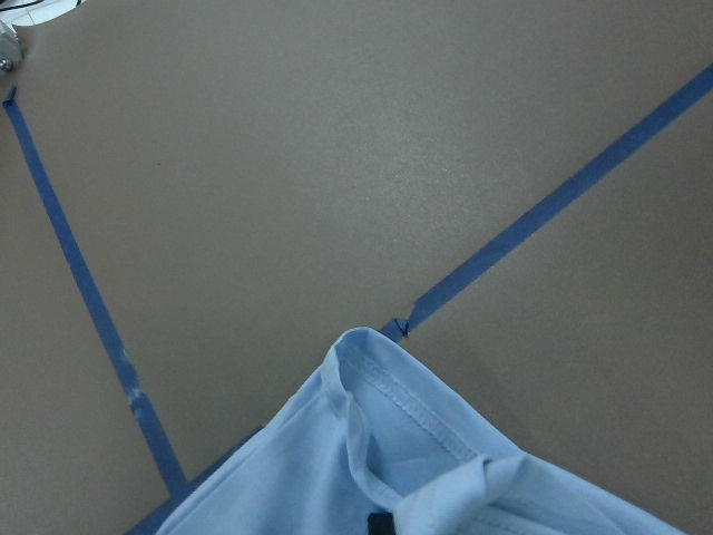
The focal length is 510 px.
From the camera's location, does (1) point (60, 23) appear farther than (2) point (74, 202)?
Yes

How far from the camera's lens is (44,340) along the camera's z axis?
29.7 cm

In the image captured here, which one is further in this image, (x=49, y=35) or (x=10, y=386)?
(x=49, y=35)

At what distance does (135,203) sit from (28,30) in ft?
0.80

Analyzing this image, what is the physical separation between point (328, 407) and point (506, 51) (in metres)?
0.21

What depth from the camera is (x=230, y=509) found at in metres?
0.21

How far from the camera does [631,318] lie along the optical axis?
212 mm

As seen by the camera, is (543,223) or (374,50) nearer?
(543,223)

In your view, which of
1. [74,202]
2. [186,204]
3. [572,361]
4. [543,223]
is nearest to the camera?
[572,361]

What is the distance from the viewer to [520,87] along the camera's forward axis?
273mm

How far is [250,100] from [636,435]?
277 millimetres

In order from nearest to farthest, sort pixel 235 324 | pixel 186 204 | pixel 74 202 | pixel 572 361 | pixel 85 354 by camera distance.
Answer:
pixel 572 361
pixel 235 324
pixel 85 354
pixel 186 204
pixel 74 202

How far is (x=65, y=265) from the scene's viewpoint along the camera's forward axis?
31.6 cm

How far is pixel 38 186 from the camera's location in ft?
1.16

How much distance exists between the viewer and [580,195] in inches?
9.41

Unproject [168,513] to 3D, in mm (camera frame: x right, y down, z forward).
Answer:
(-86, 112, 234)

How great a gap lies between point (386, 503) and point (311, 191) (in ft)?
0.54

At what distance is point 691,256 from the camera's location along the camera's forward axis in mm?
214

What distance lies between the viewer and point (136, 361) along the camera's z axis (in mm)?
272

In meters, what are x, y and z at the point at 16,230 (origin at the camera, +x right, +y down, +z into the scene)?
(-0.228, -0.024, 0.343)

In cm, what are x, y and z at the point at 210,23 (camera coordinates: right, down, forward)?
(-10.7, -17.5, 37.3)

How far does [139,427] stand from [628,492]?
0.22 metres

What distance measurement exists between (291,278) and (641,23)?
0.739 ft
